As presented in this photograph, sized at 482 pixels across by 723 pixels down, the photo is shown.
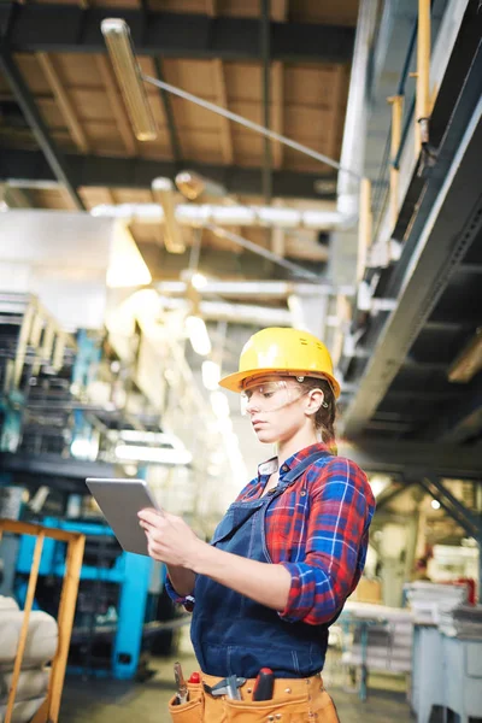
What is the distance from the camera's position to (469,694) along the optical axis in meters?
5.79

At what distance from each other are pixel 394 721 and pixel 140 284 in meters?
5.63

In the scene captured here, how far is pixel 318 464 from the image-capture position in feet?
5.85

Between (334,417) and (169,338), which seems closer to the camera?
(334,417)

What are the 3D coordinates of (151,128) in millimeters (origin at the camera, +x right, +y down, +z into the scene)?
(-867, -2252, 6496)

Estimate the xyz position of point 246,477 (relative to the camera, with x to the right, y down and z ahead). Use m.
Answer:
(0.17, 3.62, 20.95)

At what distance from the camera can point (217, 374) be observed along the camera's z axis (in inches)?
533

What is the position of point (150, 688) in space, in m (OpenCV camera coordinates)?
(-0.97, 3.47, 7.14)

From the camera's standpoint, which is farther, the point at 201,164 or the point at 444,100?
the point at 201,164

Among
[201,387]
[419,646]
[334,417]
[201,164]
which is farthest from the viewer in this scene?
[201,387]

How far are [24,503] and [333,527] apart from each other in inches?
265

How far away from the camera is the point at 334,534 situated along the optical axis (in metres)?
1.58

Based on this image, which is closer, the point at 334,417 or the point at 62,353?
the point at 334,417

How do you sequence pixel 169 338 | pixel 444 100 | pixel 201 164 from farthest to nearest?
pixel 201 164 > pixel 169 338 > pixel 444 100

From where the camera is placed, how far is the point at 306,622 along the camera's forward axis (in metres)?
1.52

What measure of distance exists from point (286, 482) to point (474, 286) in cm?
332

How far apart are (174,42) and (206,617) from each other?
884 cm

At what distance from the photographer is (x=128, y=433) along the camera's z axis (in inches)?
400

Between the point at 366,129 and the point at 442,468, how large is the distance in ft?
13.8

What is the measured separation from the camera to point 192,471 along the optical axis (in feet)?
45.0

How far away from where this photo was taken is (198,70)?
10242 mm

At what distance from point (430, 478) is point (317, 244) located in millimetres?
7727

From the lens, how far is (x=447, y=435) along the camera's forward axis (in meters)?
7.81
